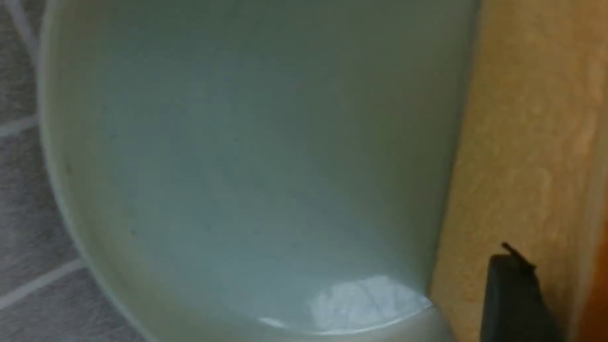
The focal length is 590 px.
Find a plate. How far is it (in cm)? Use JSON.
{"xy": [260, 24], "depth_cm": 15.8}
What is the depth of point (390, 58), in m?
0.179
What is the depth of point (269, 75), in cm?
16.1
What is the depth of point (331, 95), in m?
0.171
